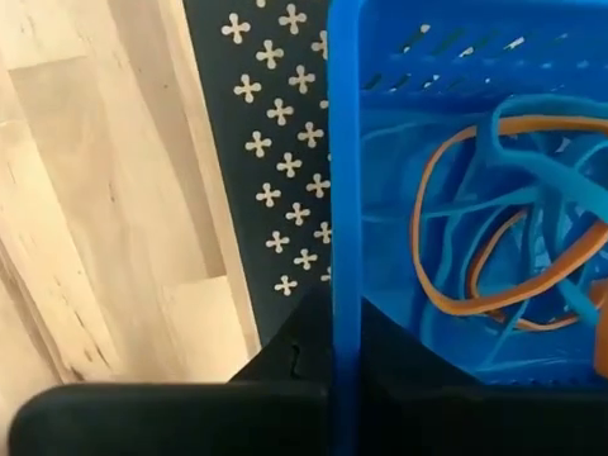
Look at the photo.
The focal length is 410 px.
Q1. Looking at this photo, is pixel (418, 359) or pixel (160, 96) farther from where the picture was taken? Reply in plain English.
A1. When pixel (418, 359) and pixel (160, 96) are compared by camera distance, the farther is pixel (160, 96).

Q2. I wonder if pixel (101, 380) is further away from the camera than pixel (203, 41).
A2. Yes.

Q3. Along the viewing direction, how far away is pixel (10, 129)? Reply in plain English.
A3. Pixel (10, 129) appears at a camera distance of 23.8cm.

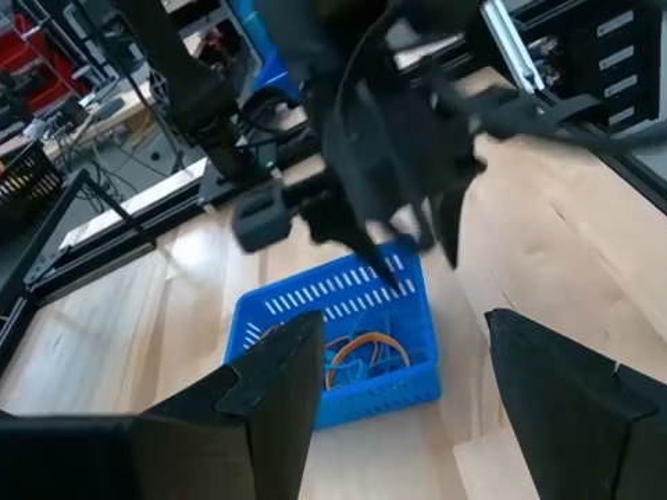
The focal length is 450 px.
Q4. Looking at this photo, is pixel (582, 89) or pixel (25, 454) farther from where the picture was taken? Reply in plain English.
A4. When pixel (582, 89) and pixel (25, 454) are compared by camera distance, the farther is pixel (582, 89).

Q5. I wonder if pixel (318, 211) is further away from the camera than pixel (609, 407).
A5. Yes.

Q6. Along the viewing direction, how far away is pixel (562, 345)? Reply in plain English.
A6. Pixel (562, 345) appears at a camera distance of 7.9cm.

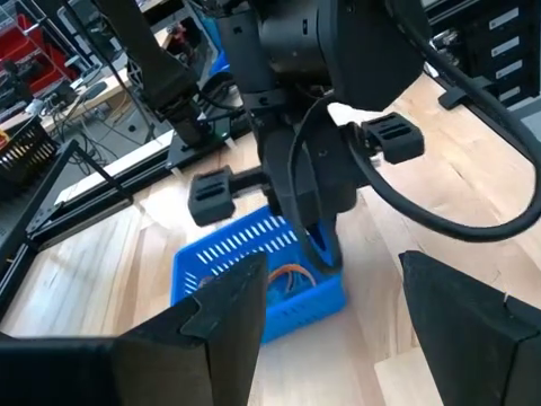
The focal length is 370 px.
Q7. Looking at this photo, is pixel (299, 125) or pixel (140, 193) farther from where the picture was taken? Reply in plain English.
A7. When pixel (299, 125) and pixel (140, 193) are compared by camera distance, the farther is pixel (140, 193).

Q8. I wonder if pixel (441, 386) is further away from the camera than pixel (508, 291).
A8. No.

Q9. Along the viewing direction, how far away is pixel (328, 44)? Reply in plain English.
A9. Pixel (328, 44) appears at a camera distance of 15.5cm.

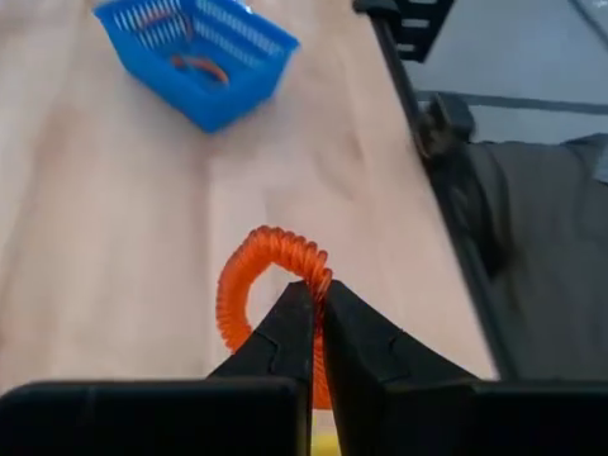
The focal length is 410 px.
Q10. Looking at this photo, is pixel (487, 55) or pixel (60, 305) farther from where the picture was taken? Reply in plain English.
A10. When pixel (487, 55) and pixel (60, 305) are compared by camera distance, the farther is pixel (487, 55).

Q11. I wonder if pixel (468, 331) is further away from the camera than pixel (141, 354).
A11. Yes.

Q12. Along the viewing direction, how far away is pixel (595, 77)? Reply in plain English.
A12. Pixel (595, 77) appears at a camera distance of 212.4cm.

